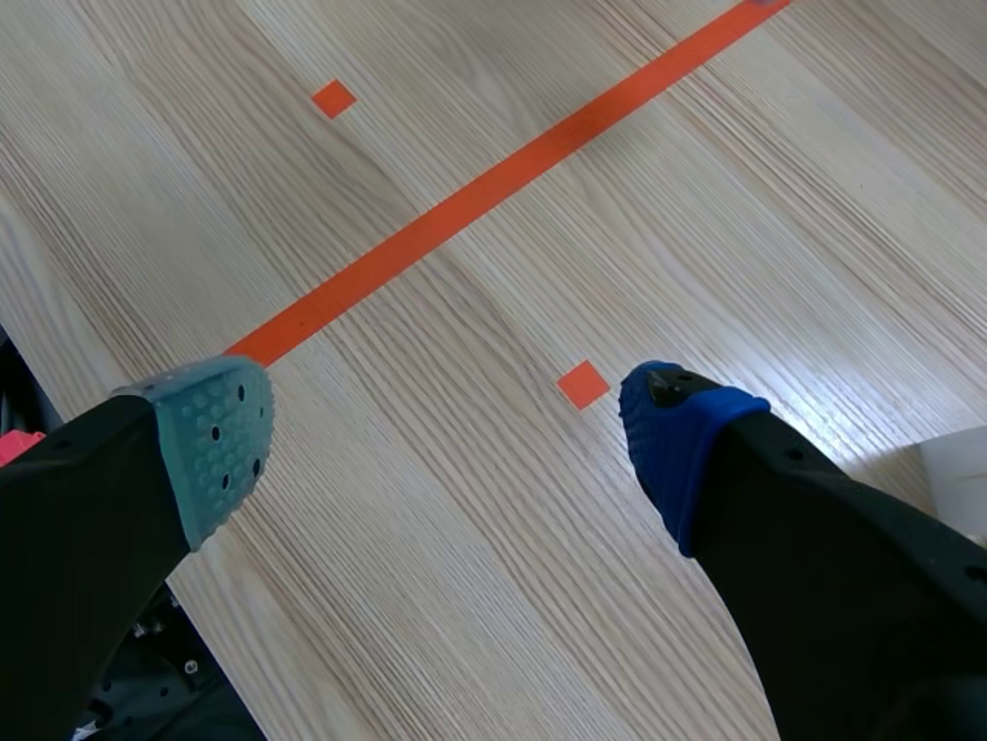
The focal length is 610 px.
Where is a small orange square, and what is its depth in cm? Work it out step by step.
Pixel: (580, 385)
Endpoints: (572, 371), (595, 400)
Size in the image = √((595 - 572)² + (400 - 371)²) = 37 px
True size ≈ 1.9 cm
Distance from the camera = focal length · true size / size in the image = 610 · 1.9 / 37 = 31.3 cm
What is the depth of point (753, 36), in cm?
37.5
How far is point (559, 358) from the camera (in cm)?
31.0
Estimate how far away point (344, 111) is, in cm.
34.8
